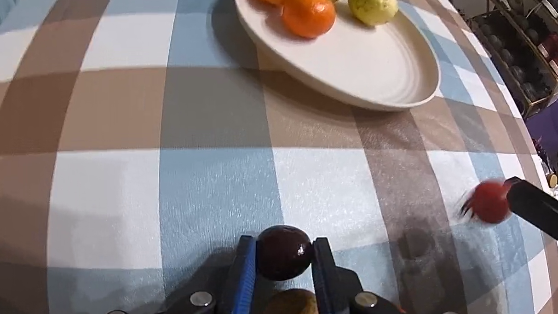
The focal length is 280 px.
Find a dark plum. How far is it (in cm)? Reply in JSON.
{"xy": [284, 259], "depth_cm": 11.9}
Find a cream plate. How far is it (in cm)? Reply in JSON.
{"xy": [383, 68], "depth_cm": 23.5}
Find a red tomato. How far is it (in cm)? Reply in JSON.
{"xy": [490, 201], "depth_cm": 12.9}
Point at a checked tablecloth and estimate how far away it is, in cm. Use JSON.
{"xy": [107, 142], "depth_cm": 13.9}
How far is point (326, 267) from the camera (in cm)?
10.2
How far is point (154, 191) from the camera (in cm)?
13.7
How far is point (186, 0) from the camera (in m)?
0.21
